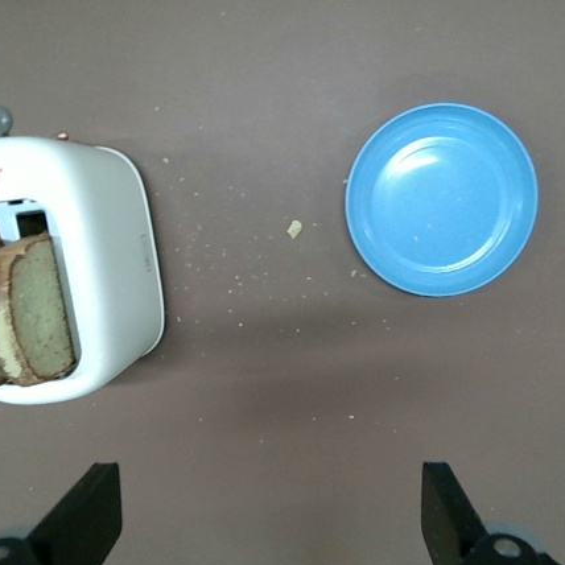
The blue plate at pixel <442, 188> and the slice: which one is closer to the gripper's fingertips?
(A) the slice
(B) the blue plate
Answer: A
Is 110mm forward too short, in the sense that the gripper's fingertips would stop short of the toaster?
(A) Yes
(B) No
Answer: A
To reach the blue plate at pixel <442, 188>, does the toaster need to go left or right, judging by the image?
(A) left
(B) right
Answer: B
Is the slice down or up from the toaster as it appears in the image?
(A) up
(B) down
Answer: B
